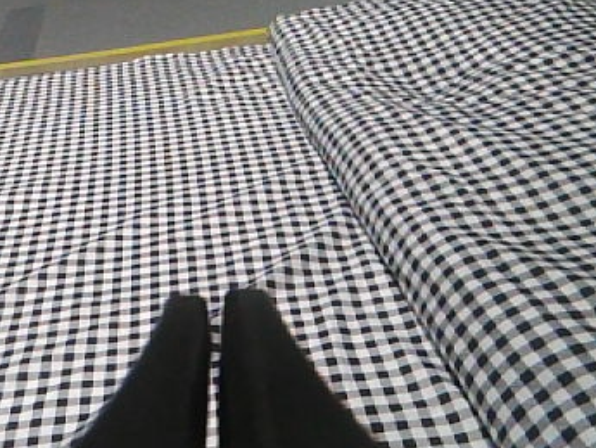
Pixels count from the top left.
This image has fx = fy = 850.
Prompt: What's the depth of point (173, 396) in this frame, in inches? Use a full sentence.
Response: Looking through the camera, point (173, 396) is about 3.5 inches away.

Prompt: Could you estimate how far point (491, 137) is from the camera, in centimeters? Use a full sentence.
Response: Point (491, 137) has a depth from the camera of 98.2 centimeters.

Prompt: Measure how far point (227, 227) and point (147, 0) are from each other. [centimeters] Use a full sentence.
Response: The estimated distance from point (147, 0) to point (227, 227) is 277.3 centimeters.

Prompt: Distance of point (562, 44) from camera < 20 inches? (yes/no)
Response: no

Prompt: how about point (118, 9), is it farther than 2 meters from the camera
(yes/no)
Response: yes

